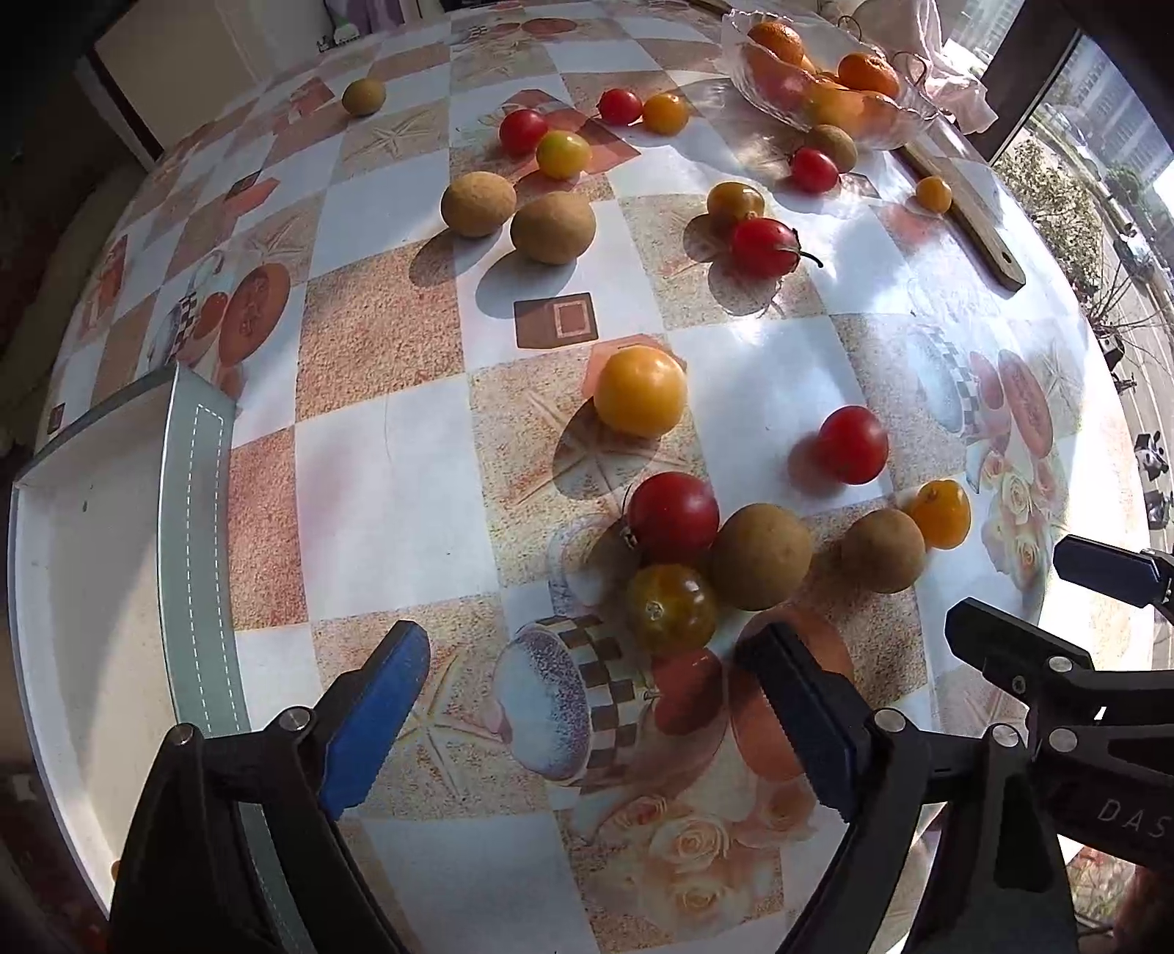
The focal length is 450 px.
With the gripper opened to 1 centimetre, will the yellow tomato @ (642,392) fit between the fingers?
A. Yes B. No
B
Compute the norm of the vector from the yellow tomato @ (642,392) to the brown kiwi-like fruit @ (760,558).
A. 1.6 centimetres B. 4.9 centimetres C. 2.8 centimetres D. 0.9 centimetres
B
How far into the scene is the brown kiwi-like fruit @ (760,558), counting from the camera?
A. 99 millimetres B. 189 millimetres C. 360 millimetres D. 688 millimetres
A
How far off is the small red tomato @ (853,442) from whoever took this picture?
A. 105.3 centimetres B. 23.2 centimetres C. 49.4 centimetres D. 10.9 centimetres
D
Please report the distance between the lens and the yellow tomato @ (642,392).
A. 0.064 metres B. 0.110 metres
B
